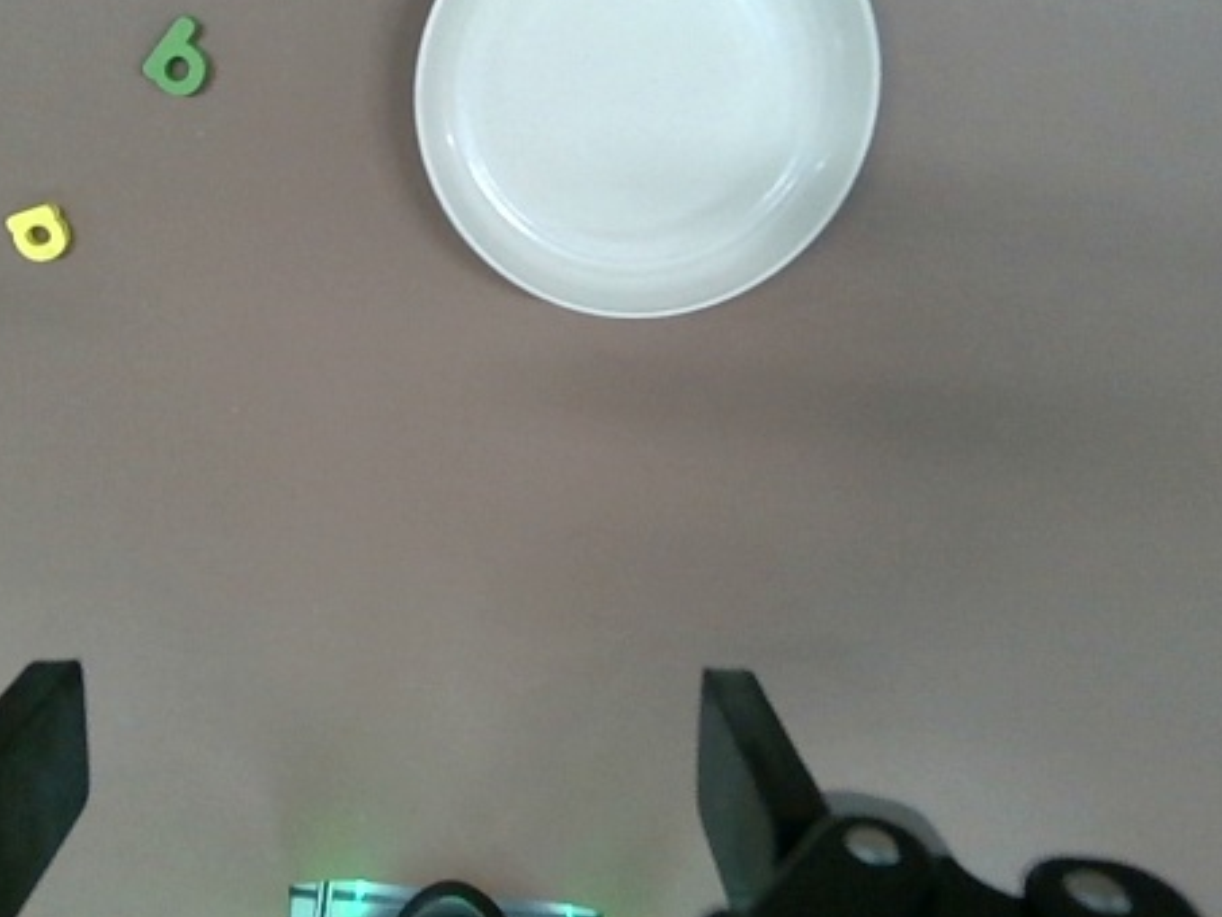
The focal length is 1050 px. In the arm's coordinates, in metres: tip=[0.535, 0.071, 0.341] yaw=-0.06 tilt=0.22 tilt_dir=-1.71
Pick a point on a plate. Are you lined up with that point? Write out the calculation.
Plate: pixel (646, 66)
Spot straight below the gripper: (450, 208)
Offset right in the picture ≈ 0.088 m
Offset up in the picture ≈ 0.058 m
Picture right, in the arm's axes = (cos(yaw), sin(yaw)) = (cos(-0.06), sin(-0.06)) = (0.998, -0.060)
Picture up, in the arm's axes = (-sin(yaw), cos(yaw)) = (0.060, 0.998)
Move = offset right × picture right + offset up × picture up = 0.088 × (0.998, -0.060) + 0.058 × (0.060, 0.998) = (0.091, 0.053) m
Target = tip + move = (0.535, 0.071) + (0.091, 0.053) = (0.626, 0.124) m
Length of the move = √(0.091² + 0.053²) = 0.105 m
Lined up (within 0.02 m)? 0.105 ≥ 0.02, so no
